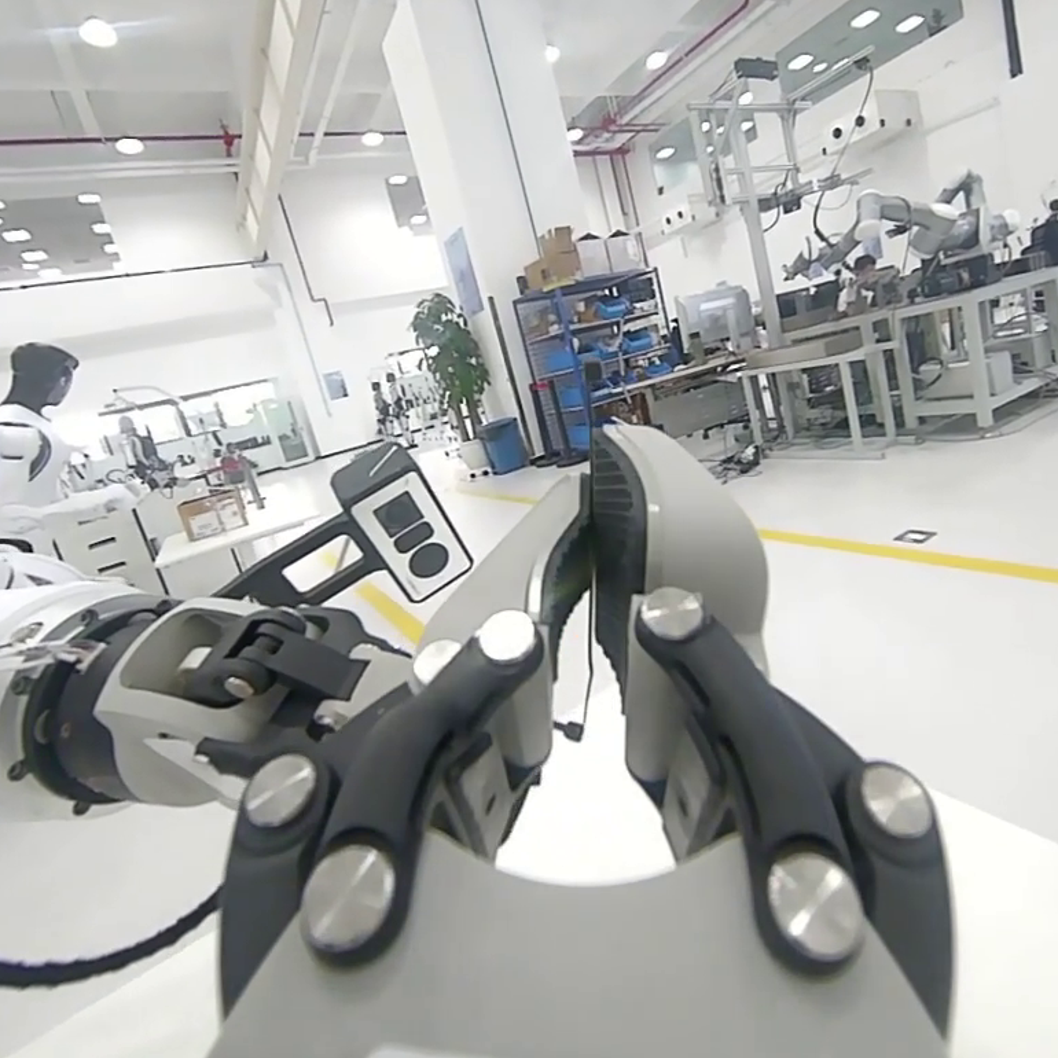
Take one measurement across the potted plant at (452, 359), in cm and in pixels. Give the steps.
Real size ≈ 114.6 cm
Edges: (423, 300), (482, 418)
Apparent size = √((482 - 423)² + (418 - 300)²) = 132 px
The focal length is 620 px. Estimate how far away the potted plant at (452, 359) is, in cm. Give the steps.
Distance = focal length × real size / apparent size = 620 × 114.6 / 132 = 538.3 cm
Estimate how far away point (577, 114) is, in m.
6.13
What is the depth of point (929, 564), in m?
2.19
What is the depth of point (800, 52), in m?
5.67
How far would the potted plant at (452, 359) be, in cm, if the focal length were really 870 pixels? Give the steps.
Distance = focal length × real size / apparent size = 870 × 114.6 / 132 = 755.3 cm
